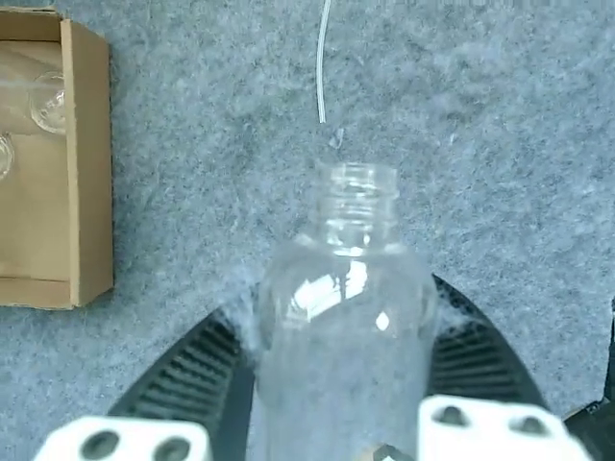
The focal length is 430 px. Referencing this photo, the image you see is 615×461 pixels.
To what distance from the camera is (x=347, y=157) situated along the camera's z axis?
25.6 centimetres

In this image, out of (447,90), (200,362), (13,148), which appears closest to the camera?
(200,362)

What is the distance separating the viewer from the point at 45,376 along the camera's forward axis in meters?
0.30

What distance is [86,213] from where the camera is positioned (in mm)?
250

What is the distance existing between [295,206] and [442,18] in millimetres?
132

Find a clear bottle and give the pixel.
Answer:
(356, 231)

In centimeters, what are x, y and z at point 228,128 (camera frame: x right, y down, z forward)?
(-4.7, -6.1, 26.0)

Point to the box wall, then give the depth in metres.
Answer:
[89, 163], 0.252 metres

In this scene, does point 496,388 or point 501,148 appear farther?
point 501,148

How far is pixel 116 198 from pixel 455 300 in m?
0.23

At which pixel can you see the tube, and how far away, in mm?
(320, 67), 249 mm

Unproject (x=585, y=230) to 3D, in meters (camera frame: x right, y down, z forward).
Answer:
(0.159, 0.000, 0.249)

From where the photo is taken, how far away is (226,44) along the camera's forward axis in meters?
0.25

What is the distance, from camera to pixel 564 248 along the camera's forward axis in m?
0.25

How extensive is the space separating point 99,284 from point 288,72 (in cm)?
17.1

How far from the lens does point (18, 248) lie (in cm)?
28.6

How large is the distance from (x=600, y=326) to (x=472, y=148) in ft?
0.43

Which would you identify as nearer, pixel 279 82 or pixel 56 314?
pixel 279 82

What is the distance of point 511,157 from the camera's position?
0.25 metres

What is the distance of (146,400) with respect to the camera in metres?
0.08
